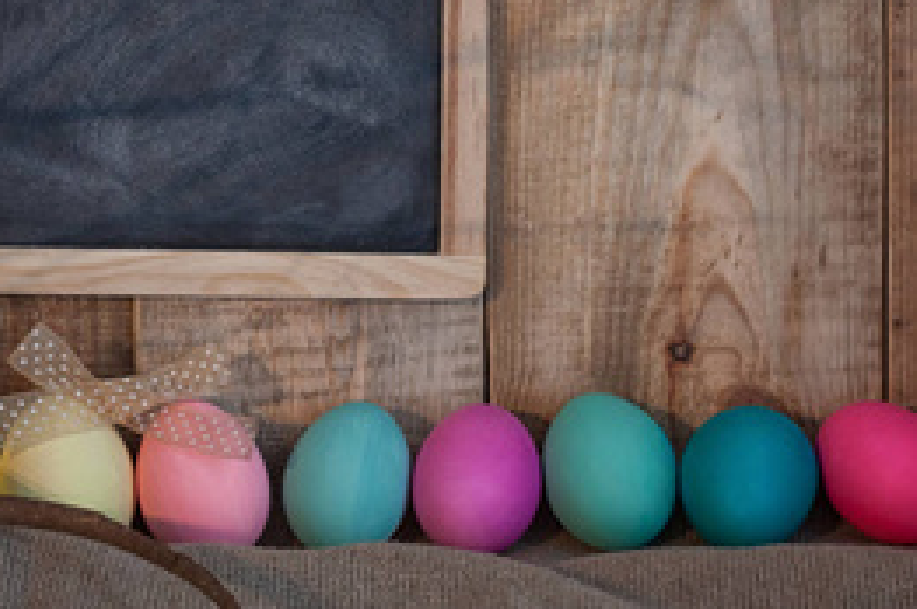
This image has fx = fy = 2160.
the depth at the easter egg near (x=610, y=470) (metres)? 0.805m
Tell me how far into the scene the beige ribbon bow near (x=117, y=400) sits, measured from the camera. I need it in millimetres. 831mm
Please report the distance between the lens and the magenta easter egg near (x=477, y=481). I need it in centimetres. 80.7cm
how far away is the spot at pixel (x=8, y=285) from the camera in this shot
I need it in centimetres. 85.3cm
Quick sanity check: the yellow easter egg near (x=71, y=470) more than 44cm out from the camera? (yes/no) yes
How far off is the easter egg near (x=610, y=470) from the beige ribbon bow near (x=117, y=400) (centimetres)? 19.0cm
